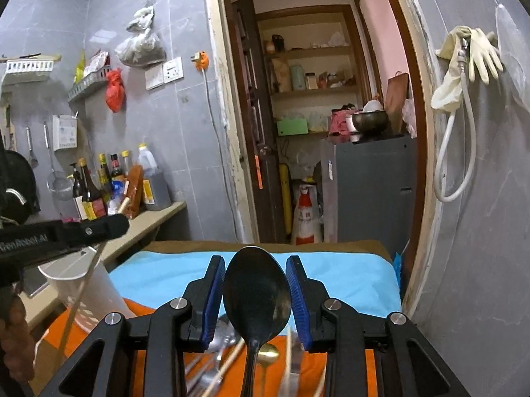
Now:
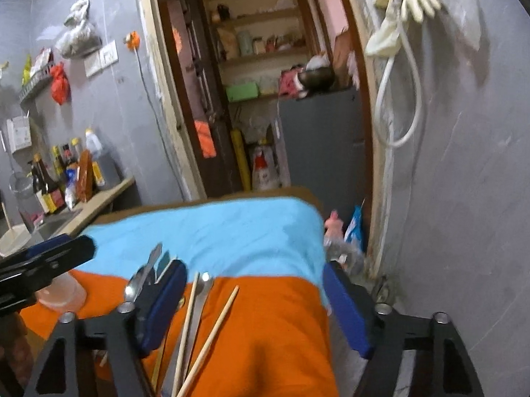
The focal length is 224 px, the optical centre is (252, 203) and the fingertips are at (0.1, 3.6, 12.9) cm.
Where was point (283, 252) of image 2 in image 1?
[375, 309]
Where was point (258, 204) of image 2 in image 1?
[343, 257]
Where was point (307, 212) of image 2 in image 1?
[387, 270]
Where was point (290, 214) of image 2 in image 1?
[375, 271]
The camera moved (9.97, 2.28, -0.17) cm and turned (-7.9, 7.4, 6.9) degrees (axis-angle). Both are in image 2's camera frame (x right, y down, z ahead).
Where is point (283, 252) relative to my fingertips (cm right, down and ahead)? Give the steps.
Same point in image 1: (375, 309)
Lens distortion: too large to triangulate
Depth ≈ 27.1 cm
Right of the camera ≈ 3.9 cm
Down from the camera ≈ 6.0 cm
Offset = (right, down, depth) - fingertips = (3.9, 6.0, 27.1) - (0.1, 3.6, 12.9) = (3.8, 2.4, 14.2) cm
Between the fingers? no
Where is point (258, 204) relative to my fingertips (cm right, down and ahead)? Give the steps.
Same point in image 1: (343, 257)
Lens distortion: too large to triangulate
Depth ≈ 35.6 cm
Right of the camera = (x - centre x) * depth / focal length = (258 - 252) * 35.6 / 224 = 1.0 cm
Down from the camera = (y - centre y) * depth / focal length = (204 - 203) * 35.6 / 224 = 0.2 cm
Offset = (right, down, depth) - fingertips = (1.0, 0.2, 35.6) - (0.1, 3.6, 12.9) = (0.9, -3.4, 22.7) cm
Between the fingers? no
